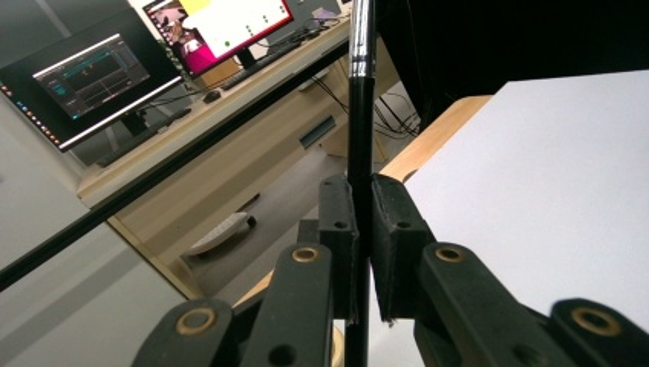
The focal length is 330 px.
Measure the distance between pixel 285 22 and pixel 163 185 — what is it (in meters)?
1.036

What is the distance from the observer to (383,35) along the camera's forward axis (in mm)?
1379

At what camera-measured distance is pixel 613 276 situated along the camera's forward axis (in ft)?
0.823

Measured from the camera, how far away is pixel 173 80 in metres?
1.570

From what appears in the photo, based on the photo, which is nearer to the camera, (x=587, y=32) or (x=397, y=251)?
(x=397, y=251)

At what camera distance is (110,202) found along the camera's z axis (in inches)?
36.16

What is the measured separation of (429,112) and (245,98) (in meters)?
0.818

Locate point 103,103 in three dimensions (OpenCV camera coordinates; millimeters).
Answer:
(-964, -348, 1432)

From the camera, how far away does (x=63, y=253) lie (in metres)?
1.124

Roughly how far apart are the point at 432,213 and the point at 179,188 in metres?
1.151

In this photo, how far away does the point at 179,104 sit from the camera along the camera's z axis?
1974 millimetres

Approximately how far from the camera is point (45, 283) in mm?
1111

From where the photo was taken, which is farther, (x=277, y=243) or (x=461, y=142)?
(x=277, y=243)

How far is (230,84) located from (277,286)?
5.217ft

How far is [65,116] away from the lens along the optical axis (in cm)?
136.8

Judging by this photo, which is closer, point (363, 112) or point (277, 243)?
point (363, 112)

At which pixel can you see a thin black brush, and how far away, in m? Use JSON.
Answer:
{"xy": [360, 138], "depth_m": 0.102}

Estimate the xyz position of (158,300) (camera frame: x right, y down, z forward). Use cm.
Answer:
(-66.7, 46.9, 132.1)
